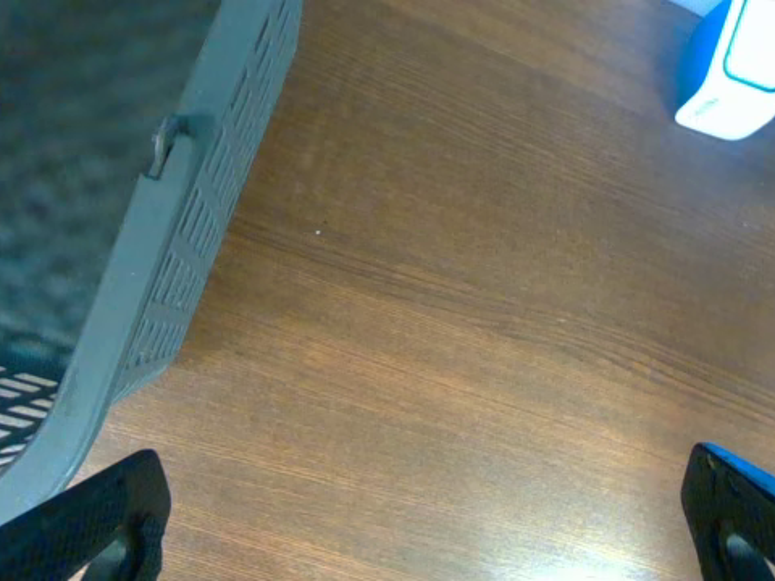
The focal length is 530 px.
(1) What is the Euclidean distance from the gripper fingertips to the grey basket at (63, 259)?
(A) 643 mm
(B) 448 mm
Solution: (B) 448 mm
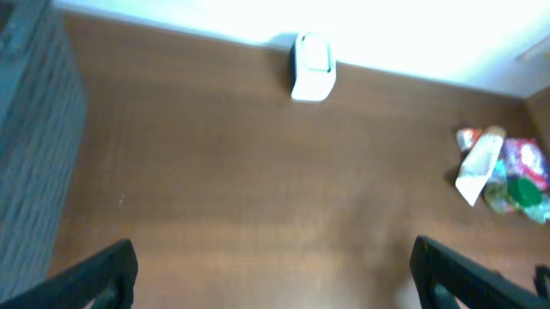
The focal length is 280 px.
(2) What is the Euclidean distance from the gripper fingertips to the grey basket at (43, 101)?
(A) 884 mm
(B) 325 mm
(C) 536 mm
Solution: (B) 325 mm
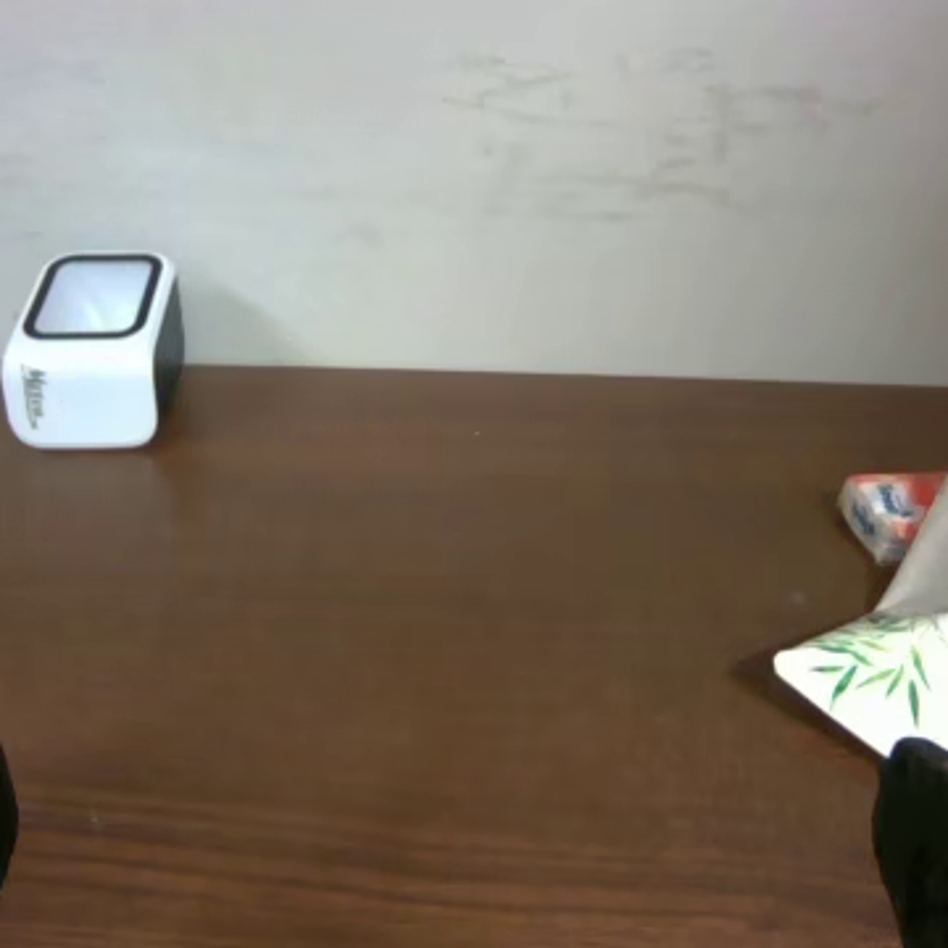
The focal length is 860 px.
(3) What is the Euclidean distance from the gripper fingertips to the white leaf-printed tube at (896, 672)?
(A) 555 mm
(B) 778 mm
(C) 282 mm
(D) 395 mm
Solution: (C) 282 mm
